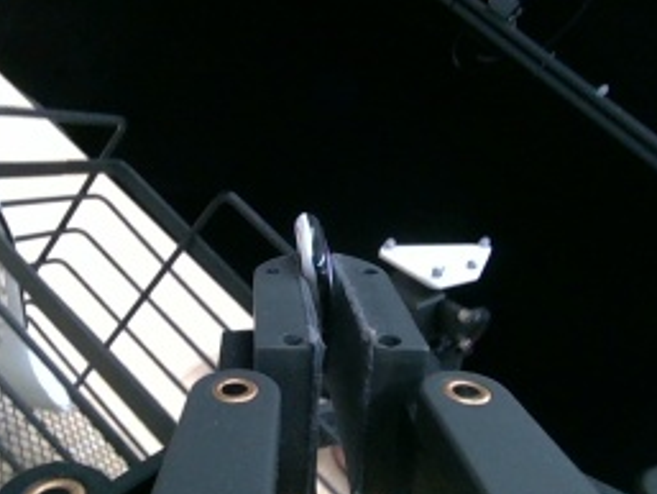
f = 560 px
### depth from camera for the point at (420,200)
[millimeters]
1184

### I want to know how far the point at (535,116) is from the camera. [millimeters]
1089

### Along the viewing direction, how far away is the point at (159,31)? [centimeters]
127

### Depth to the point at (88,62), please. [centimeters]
133

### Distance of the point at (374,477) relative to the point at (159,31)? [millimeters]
1363

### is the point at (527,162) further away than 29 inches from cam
yes

